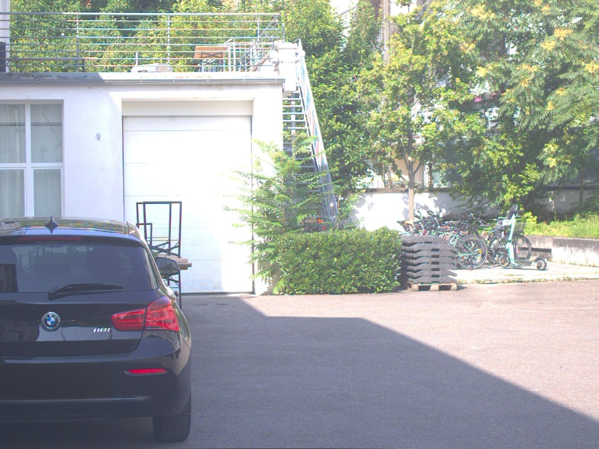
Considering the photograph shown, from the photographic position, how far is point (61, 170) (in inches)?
934

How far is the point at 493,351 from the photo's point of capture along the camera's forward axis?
13184mm

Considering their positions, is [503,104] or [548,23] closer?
[548,23]

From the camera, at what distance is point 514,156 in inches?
1268

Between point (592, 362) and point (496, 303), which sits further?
point (496, 303)

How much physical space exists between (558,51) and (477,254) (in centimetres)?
592

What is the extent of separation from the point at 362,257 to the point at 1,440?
1431 centimetres

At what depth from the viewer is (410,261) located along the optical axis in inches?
886

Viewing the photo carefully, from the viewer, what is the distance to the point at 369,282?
72.1 ft

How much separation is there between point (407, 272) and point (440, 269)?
0.63 m

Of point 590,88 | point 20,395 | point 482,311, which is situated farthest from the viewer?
point 590,88

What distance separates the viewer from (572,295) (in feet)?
69.8

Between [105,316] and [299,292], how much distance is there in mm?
14963

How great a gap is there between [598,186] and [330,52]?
27.0ft

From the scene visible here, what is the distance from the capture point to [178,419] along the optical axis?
7.63 m

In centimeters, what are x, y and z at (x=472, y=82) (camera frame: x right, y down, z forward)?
(406, -332, 3020)

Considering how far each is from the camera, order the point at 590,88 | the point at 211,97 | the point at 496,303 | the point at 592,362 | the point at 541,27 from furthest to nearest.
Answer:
the point at 541,27 → the point at 590,88 → the point at 211,97 → the point at 496,303 → the point at 592,362

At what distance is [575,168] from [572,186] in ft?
6.33

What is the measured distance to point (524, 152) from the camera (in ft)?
102

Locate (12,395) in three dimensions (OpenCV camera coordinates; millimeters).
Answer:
(-1619, 958, 7208)

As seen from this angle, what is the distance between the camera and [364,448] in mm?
8102

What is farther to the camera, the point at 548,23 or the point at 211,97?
the point at 548,23

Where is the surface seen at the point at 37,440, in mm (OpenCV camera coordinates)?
(-1614, 1325, 7890)
